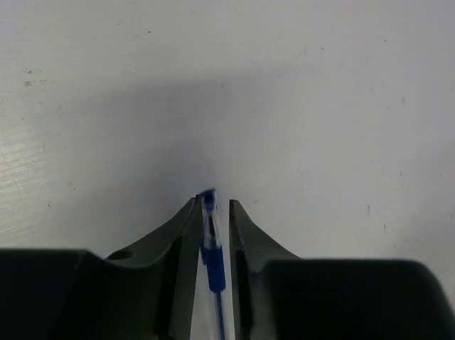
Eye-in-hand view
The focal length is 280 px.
Query: How far are the pincers' tips from the blue pen at [213, 249]? Use inches.
Result: roughly 1.7 in
